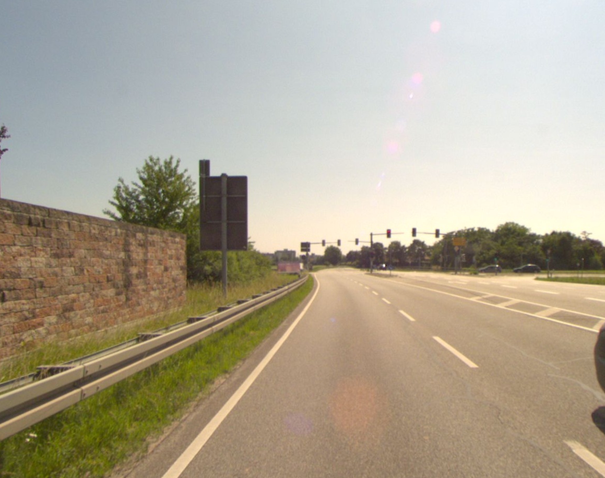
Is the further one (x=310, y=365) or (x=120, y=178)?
(x=120, y=178)

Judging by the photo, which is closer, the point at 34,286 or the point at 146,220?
the point at 34,286

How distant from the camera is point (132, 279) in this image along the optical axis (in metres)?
11.0

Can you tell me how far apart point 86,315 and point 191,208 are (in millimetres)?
17458

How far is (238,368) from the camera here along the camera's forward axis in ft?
26.2

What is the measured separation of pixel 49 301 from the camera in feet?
25.7

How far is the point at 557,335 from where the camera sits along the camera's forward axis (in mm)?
10076

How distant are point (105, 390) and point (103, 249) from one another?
18.1 feet

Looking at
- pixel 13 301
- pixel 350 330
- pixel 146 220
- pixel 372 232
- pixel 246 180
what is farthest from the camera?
pixel 372 232

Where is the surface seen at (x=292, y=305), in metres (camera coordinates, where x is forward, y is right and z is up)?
(18.98, -0.26, -2.67)

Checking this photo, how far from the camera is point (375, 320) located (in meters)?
13.8

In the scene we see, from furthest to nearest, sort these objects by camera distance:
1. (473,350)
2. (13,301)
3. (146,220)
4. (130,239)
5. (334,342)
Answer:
(146,220), (130,239), (334,342), (473,350), (13,301)

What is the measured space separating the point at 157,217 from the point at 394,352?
2022 centimetres

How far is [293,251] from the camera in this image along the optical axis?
3150 inches

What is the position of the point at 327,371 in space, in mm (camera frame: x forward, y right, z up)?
(7363, 442, -2099)

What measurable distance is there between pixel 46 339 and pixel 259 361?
10.9 feet

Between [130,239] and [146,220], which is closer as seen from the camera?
[130,239]

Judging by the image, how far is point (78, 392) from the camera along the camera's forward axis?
4.05 m

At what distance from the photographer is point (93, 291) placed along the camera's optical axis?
9222 mm

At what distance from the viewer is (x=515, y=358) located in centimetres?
784

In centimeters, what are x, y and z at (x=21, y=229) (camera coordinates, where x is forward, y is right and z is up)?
(724, -392, 11)

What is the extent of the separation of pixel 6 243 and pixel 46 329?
158 centimetres

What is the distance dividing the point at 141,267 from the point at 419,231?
65158mm
